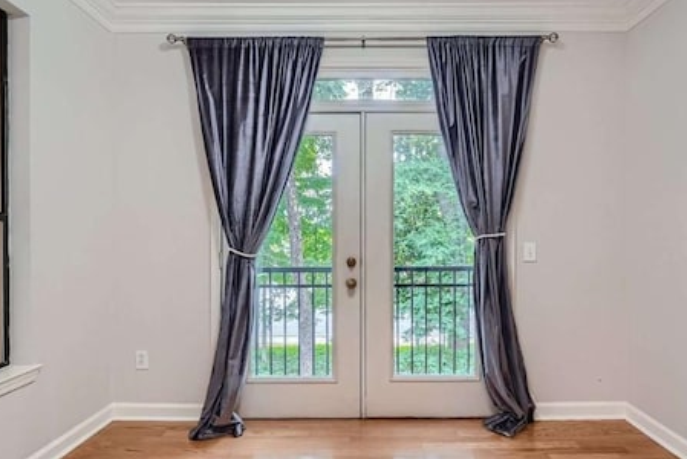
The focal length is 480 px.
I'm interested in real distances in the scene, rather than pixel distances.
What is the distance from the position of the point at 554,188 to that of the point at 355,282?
55.1 inches

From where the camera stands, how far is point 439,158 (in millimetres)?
3089

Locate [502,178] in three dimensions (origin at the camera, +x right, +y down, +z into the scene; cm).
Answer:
(98, -31, 292)

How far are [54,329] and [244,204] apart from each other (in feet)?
3.93

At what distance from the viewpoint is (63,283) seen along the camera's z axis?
2644 mm

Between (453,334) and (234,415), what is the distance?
1.46m

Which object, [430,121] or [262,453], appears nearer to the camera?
[262,453]

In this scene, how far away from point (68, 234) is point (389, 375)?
2.05 meters

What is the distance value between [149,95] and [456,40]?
1.95m

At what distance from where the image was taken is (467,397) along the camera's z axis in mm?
3016

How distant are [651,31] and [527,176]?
3.48 feet

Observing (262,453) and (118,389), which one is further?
(118,389)

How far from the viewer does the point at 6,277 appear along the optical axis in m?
2.43

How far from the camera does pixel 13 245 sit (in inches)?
96.1

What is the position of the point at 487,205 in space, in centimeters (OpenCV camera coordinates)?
(89, -14, 292)

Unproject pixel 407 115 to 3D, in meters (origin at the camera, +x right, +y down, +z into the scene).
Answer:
(0.42, -0.73, 3.09)

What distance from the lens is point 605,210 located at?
2.98 m

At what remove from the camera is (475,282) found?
9.70ft

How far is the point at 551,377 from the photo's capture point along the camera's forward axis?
9.71 feet

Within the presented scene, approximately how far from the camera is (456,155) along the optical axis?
295 centimetres
